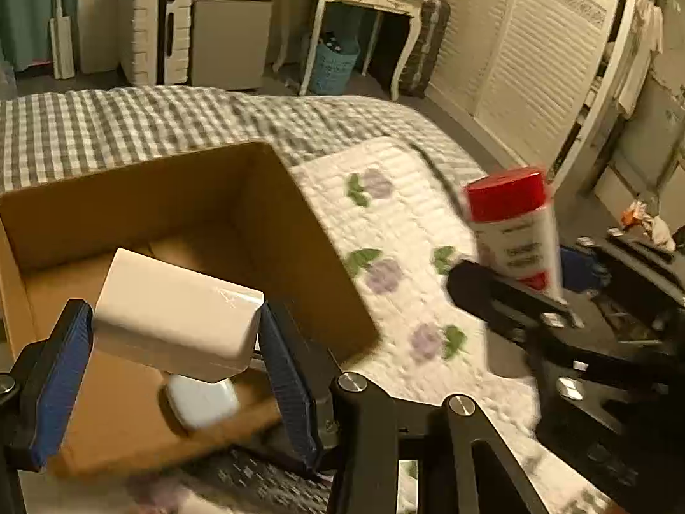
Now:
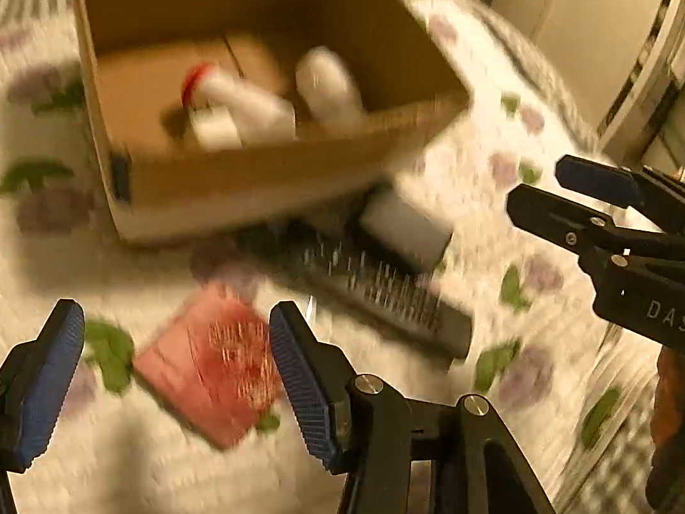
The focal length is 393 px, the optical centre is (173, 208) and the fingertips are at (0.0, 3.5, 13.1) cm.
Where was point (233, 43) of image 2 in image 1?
[158, 252]
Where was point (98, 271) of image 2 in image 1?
[53, 497]
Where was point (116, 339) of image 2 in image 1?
out of view
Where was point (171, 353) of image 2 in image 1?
out of view
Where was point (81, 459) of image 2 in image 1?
out of view
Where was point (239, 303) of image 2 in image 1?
out of view
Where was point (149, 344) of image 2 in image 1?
out of view
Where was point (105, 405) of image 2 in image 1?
out of view
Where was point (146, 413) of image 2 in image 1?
out of view
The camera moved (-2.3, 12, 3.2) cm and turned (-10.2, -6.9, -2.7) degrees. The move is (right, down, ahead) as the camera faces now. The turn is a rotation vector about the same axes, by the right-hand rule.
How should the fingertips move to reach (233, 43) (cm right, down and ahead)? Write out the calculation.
Match in image 1: (158, 252)
Lens distortion: too large to triangulate
Estimated depth ~ 31.8 cm
Right of the camera ~ 5.2 cm
Down from the camera ~ -14.3 cm
From the fingertips = (right, down, depth) - fingertips = (5.2, -14.3, 31.8) - (0.0, 3.5, 13.1) = (5.2, -17.8, 18.7) cm
Between the fingers? no
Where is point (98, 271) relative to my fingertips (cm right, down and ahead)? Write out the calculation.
Match in image 1: (53, 497)
Lens distortion: too large to triangulate
Estimated depth ~ 21.8 cm
Right of the camera = (x - centre x) * depth / focal length = (98 - 173) * 21.8 / 393 = -4.2 cm
Down from the camera = (y - centre y) * depth / focal length = (271 - 208) * 21.8 / 393 = 3.5 cm
From the fingertips = (right, down, depth) - fingertips = (-4.2, 3.5, 21.8) - (0.0, 3.5, 13.1) = (-4.2, 0.0, 8.7) cm
Between the fingers? no
